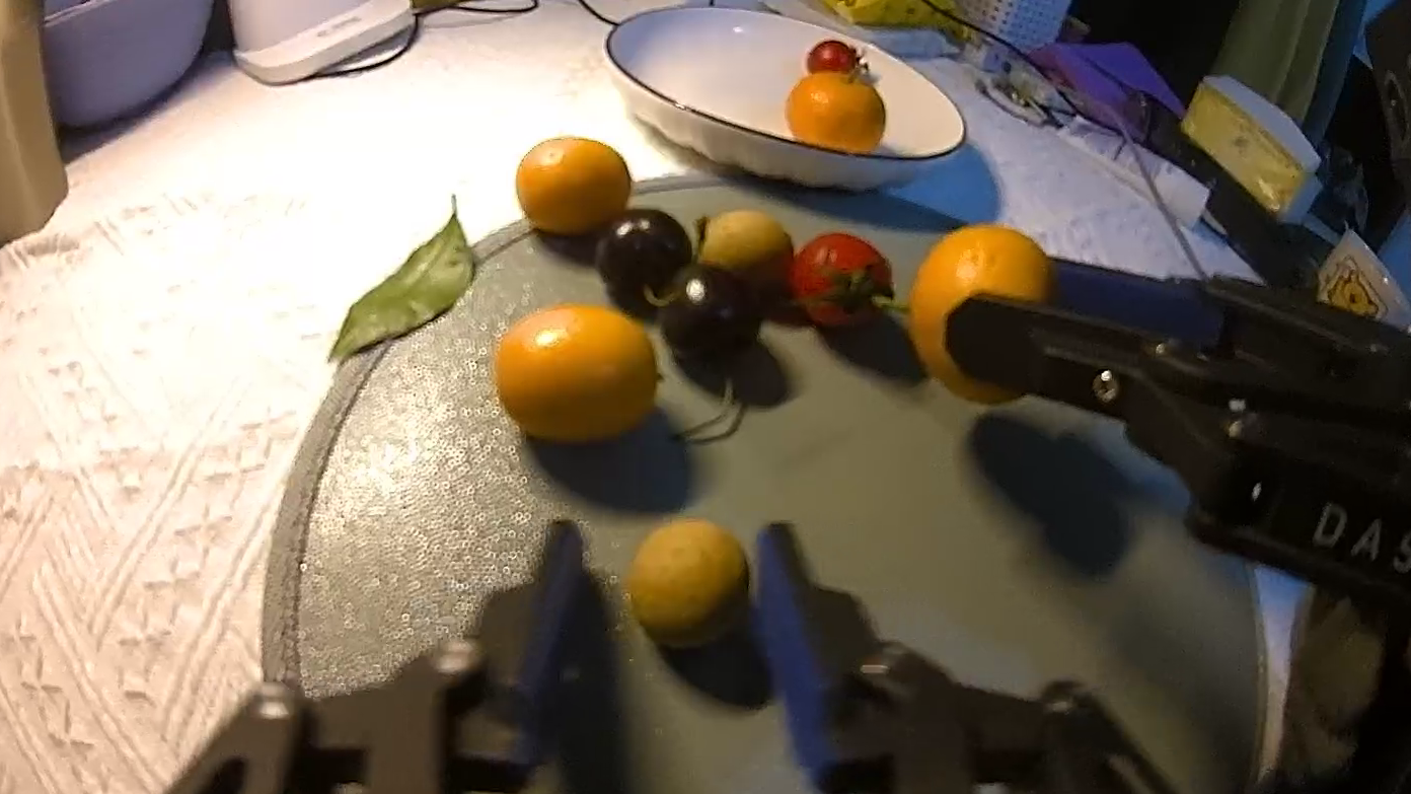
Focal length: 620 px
If this photo were printed on thin paper and held up to a light, would the green leaf look to the left or right of the red tomato @ (837,278) when seen from the back?
Right.

Which side of the small yellow-brown fruit @ (687,582), left or right from the camera's view, can a gripper come in from sideways with no risk of bumping the green leaf?
Right.

